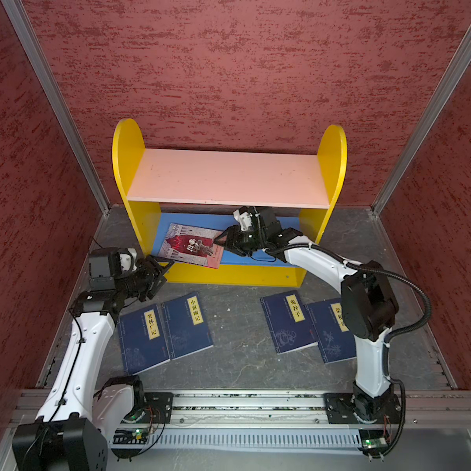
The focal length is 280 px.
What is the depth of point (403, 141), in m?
1.027
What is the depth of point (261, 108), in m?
0.923
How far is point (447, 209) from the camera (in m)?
0.882
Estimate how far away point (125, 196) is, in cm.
68.0
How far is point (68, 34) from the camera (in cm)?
77.4
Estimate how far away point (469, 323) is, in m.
0.795
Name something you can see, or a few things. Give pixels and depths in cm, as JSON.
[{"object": "aluminium base rail", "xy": [192, 407], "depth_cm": 76.7}]
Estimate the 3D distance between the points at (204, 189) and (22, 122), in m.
0.537
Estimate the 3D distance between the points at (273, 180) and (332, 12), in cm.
45.4
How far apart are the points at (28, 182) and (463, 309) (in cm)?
128.4
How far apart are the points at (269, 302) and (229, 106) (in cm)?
65.2
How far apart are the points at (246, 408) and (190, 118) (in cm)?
89.4
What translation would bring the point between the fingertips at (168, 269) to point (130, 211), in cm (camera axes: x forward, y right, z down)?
-7.4, -8.0, -15.7
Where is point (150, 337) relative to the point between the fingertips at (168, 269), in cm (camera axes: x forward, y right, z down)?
7.2, -6.9, 21.5
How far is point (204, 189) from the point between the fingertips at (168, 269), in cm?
25.1
